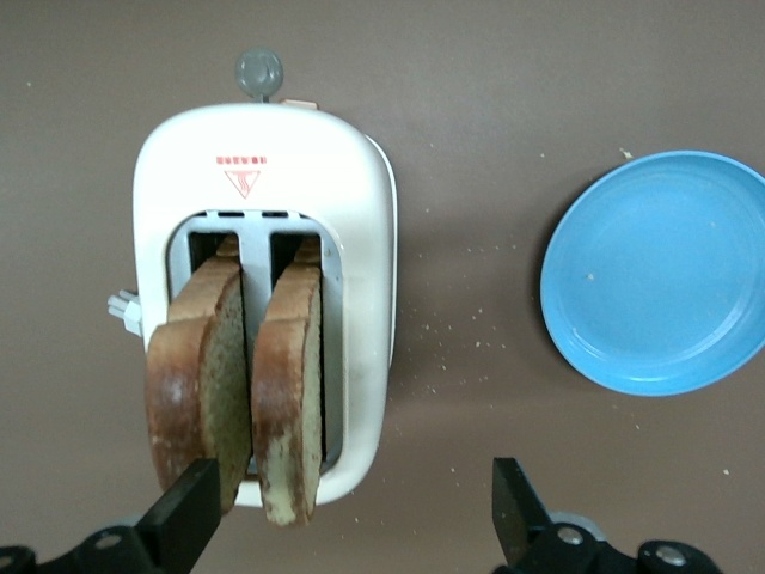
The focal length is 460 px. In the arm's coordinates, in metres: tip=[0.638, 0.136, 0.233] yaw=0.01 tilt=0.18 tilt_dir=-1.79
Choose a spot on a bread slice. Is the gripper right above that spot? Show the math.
Bread slice: pixel (285, 394)
Going straight down, the gripper lands at: (373, 370)
Offset right in the image ~ -0.027 m
Offset up in the image ~ 0.023 m (as if seen from straight overhead; perspective puts the point's pixel below the landing spot)
Image right, in the arm's axes = (cos(yaw), sin(yaw)) = (cos(0.01), sin(0.01)) = (1.000, 0.010)
Image up, in the arm's axes = (-sin(yaw), cos(yaw)) = (-0.010, 1.000)
Move = offset right * image right + offset up * image up = -0.027 * (1.000, 0.010) + 0.023 * (-0.010, 1.000) = (-0.027, 0.023) m
New position = tip + move = (0.638, 0.136) + (-0.027, 0.023) = (0.611, 0.159) m
Length of the move = sqrt((-0.027)**2 + 0.023**2) = 0.035 m
Lined up (within 0.02 m)? 0.035 >= 0.02, so no
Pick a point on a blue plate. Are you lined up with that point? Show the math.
Blue plate: pixel (654, 266)
Going straight down, the gripper lands at: (373, 370)
Offset right in the image ~ 0.222 m
Offset up in the image ~ 0.019 m
Image right, in the arm's axes = (cos(yaw), sin(yaw)) = (cos(0.01), sin(0.01)) = (1.000, 0.010)
Image up, in the arm's axes = (-sin(yaw), cos(yaw)) = (-0.010, 1.000)
Move = offset right * image right + offset up * image up = 0.222 * (1.000, 0.010) + 0.019 * (-0.010, 1.000) = (0.222, 0.021) m
New position = tip + move = (0.638, 0.136) + (0.222, 0.021) = (0.860, 0.157) m
Length of the move = sqrt(0.222**2 + 0.021**2) = 0.223 m
Lined up (within 0.02 m)? 0.223 >= 0.02, so no
